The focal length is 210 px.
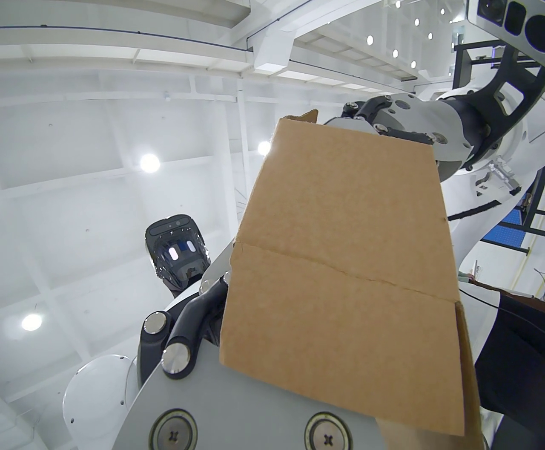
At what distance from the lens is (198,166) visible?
5737mm

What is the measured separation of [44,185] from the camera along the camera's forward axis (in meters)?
4.255

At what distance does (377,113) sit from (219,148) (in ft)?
19.371

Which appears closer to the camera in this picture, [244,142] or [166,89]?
[166,89]

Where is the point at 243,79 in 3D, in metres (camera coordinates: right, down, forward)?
(-0.384, -3.593, 5.079)

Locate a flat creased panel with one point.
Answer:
(341,264)

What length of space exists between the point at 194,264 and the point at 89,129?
18.383ft

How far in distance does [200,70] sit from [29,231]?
5.302 m

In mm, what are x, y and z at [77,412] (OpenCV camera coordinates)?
(-252, 269, 259)

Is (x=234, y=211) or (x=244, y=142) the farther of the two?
(x=234, y=211)

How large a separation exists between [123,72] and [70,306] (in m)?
5.689

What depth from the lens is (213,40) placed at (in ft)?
15.603

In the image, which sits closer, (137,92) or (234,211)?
(137,92)

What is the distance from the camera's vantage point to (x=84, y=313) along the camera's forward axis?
16.785 ft

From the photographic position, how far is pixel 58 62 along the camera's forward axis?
11.633ft

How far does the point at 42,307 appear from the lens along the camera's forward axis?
4.588 meters

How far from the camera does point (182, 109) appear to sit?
508.0 centimetres

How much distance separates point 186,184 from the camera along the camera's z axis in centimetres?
572.4
